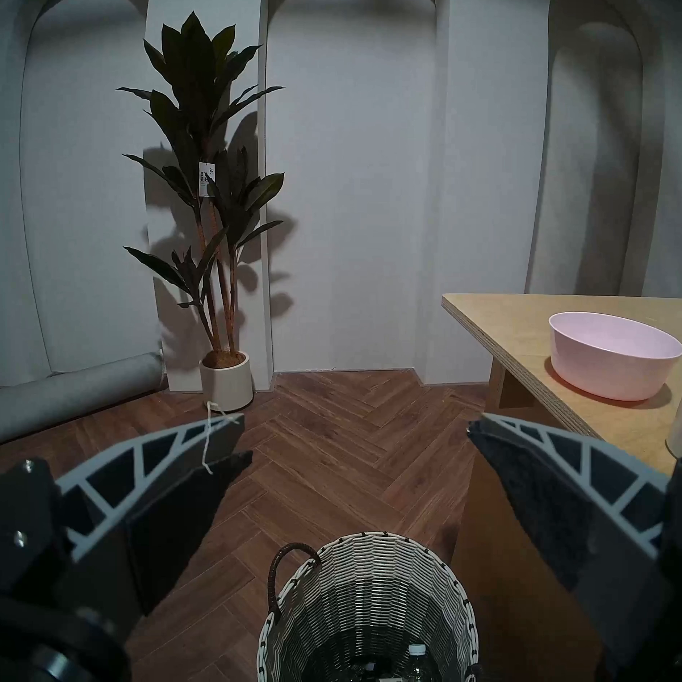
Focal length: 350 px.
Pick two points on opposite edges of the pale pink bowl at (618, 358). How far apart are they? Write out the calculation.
Actual size ≈ 9.7 cm
Opposite edges: (551, 343), (670, 370)
Apparent size = √((670 − 551)² + (370 − 343)²) = 122 px
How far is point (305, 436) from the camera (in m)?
1.39
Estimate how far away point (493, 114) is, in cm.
148.6
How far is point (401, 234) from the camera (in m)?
1.79
